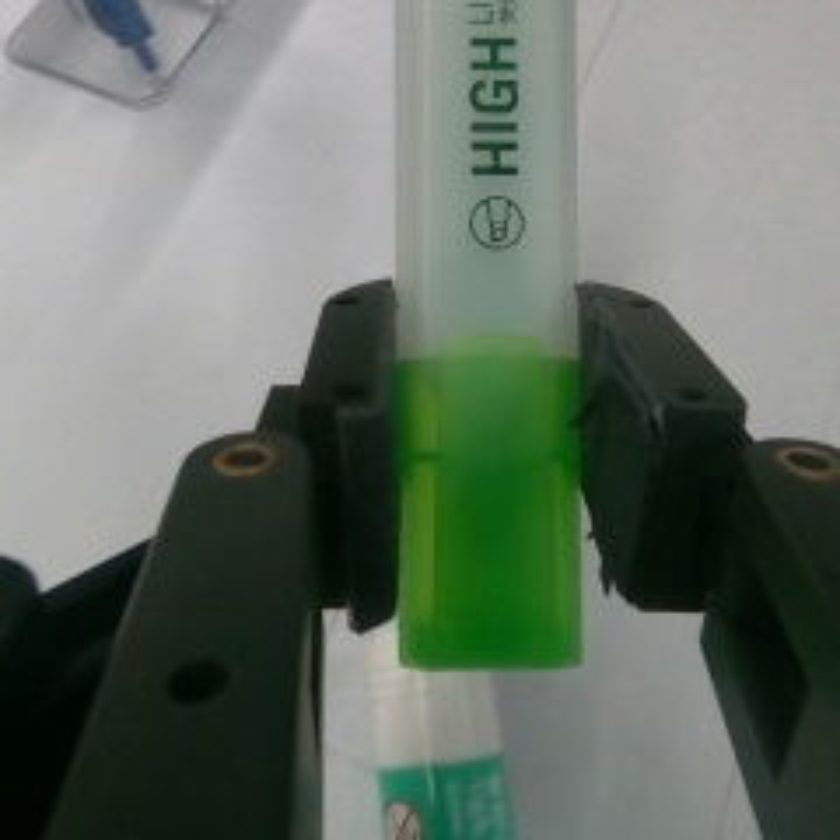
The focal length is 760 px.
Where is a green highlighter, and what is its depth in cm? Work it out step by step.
Location: (488, 190)
Endpoints: (401, 335), (572, 333)
Size in pixels = √((572 − 401)² + (335 − 333)²) = 171 px
Actual size ≈ 2.1 cm
Distance = focal length × actual size / size in pixels = 760 × 2.1 / 171 = 9.3 cm
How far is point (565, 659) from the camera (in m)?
0.092
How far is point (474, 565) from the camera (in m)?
0.088
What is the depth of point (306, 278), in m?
0.207
